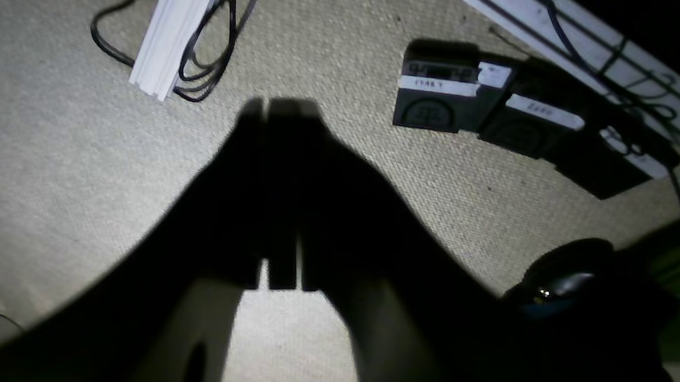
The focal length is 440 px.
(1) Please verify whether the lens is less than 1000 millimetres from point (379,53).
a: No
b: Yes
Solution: b
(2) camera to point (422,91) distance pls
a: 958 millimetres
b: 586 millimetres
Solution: b
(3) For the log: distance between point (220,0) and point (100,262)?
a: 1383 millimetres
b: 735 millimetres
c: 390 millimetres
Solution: b
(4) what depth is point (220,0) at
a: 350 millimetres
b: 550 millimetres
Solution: b
